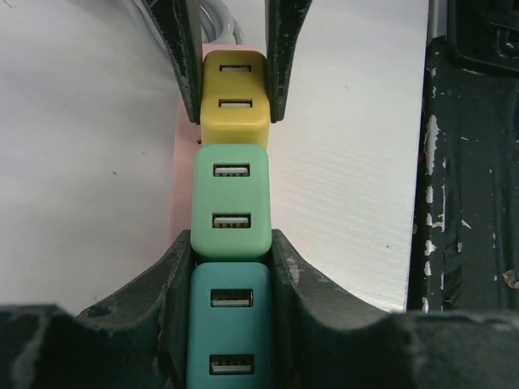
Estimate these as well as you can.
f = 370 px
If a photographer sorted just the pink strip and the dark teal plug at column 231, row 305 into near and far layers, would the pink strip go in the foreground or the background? the background
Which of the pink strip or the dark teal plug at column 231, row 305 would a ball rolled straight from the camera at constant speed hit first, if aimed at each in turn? the dark teal plug
